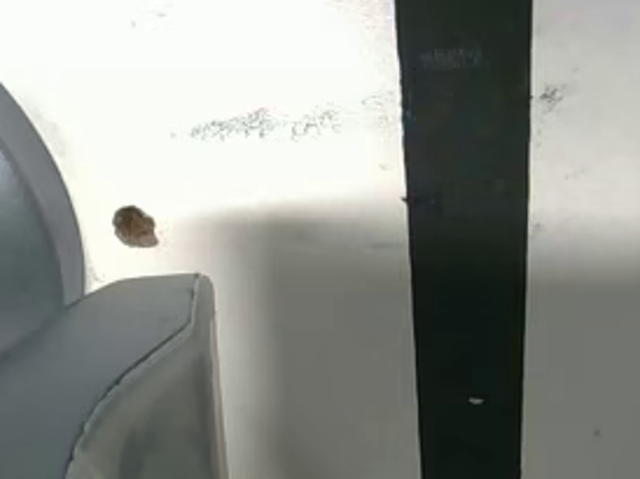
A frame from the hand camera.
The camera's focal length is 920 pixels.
Prompt: Depth-wise, point (276, 372) or point (480, 153): which comes first? Answer in a sentence.
Response: Point (480, 153) is closest.

Prompt: What distance separates point (631, 225) from point (407, 272)? Tell me briefly.
Response: Around 1.5 in.

Prompt: Distance of point (407, 272) from the lens? Tell me briefly.
Response: About 6.7 in from the camera.

Prompt: Judge whether point (339, 199) lies more than 10 in away from the camera.
Response: Nope.

